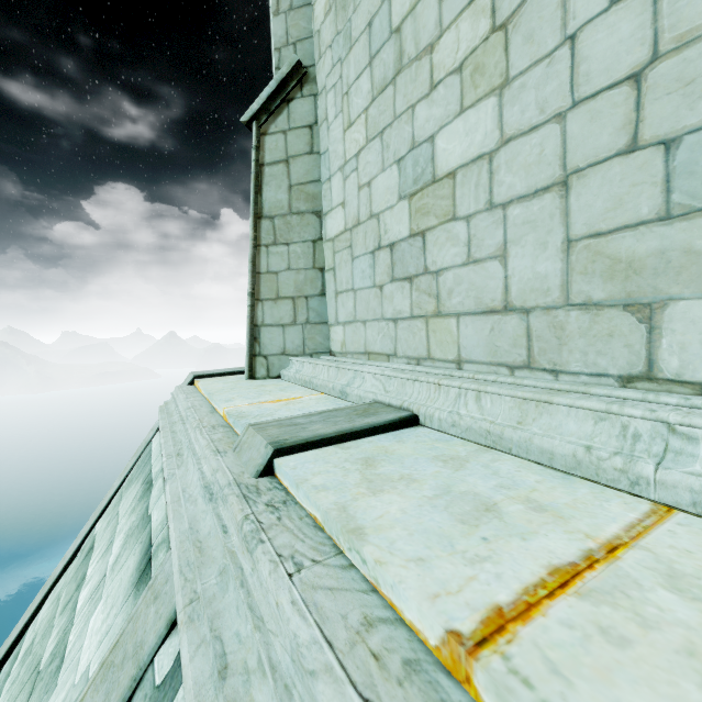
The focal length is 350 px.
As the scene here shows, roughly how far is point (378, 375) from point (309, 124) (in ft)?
11.5

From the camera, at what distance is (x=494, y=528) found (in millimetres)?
1138

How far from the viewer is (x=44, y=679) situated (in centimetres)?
274

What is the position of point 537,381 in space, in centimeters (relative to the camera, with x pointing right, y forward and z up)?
(109, 205, -18)

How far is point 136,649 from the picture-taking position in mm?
1731

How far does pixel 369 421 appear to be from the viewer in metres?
2.24

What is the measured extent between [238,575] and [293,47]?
5631 mm

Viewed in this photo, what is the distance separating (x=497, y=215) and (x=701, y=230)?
1051 mm

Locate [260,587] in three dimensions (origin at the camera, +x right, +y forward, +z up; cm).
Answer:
(-29, 113, -76)

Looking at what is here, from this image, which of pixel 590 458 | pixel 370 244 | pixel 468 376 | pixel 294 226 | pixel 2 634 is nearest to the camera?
pixel 590 458

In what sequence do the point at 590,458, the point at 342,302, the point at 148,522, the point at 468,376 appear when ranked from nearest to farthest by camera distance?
1. the point at 590,458
2. the point at 468,376
3. the point at 148,522
4. the point at 342,302

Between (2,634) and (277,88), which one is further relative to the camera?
(2,634)

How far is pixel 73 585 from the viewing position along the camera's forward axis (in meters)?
3.83

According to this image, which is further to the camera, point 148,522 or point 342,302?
point 342,302

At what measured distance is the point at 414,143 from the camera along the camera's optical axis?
2.93m

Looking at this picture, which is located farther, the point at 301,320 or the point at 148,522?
the point at 301,320

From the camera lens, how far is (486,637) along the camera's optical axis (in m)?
0.75

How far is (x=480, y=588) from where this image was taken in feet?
2.91

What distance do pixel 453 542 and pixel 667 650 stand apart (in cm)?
50

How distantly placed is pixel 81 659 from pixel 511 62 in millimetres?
4716

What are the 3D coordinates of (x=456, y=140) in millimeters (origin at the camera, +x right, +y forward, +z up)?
(761, 2543, 1524)

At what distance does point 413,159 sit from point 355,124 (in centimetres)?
119

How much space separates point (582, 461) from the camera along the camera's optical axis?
4.76ft
